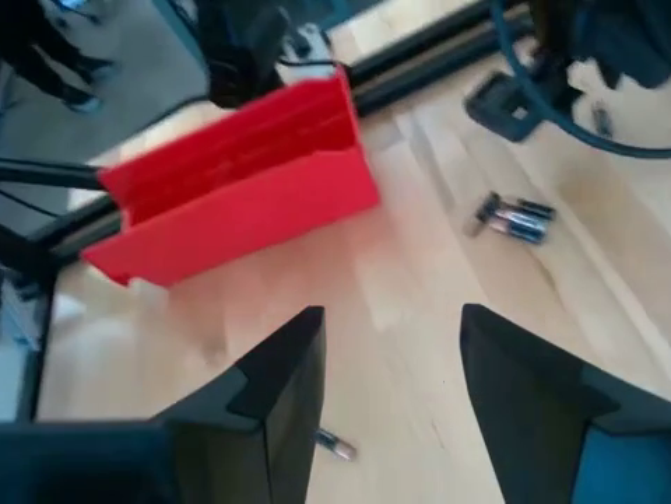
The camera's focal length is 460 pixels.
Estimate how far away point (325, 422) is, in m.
0.361
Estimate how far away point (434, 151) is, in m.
0.456
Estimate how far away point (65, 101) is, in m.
2.500
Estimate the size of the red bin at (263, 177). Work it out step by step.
Physical span ≈ 27.6 cm
Edges: (122, 228), (358, 135)
Apparent span = √((358 − 122)² + (228 − 135)²) = 254 px
